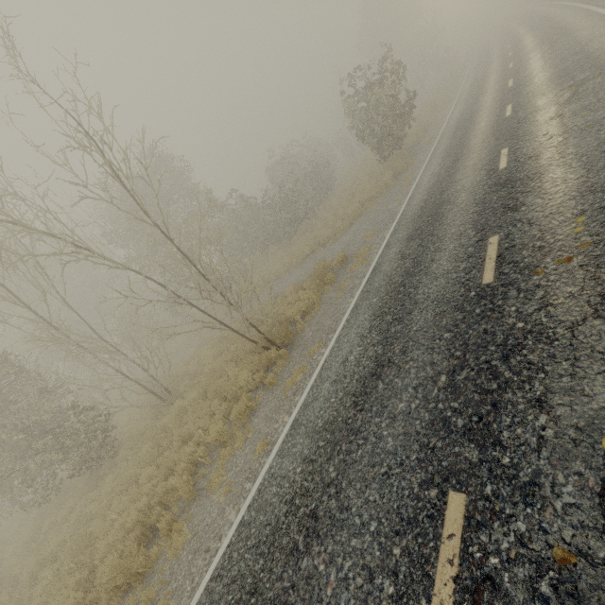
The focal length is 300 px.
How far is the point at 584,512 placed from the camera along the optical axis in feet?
8.04

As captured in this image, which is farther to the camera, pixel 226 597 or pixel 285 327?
pixel 285 327

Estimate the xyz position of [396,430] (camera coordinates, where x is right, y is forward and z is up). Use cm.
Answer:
(132, 423, -179)

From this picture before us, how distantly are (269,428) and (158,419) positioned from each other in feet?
29.2

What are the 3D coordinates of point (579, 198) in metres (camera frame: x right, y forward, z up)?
(4.83, 5.27, 1.80)

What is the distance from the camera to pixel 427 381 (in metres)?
4.50

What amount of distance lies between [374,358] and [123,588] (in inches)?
249

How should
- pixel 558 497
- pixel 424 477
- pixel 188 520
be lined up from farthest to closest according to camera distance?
pixel 188 520
pixel 424 477
pixel 558 497

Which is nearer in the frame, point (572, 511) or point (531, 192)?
point (572, 511)

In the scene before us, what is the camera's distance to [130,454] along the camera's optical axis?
11375 mm

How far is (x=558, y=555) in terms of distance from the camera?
7.73 feet

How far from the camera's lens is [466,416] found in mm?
3695

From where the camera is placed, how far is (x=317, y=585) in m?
3.41

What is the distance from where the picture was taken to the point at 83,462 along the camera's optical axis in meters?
11.9

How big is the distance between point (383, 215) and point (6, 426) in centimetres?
1765

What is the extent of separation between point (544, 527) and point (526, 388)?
1.41 meters

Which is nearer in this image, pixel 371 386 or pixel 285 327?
pixel 371 386

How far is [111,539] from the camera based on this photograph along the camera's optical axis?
6973mm

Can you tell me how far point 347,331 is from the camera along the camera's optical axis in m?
7.46

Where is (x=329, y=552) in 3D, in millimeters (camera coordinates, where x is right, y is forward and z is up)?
(320, 3596, -2972)

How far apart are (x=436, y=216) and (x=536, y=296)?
5.11 meters

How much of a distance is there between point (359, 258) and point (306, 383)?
584 cm

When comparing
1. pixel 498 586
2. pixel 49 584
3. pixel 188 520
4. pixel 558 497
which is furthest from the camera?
pixel 49 584
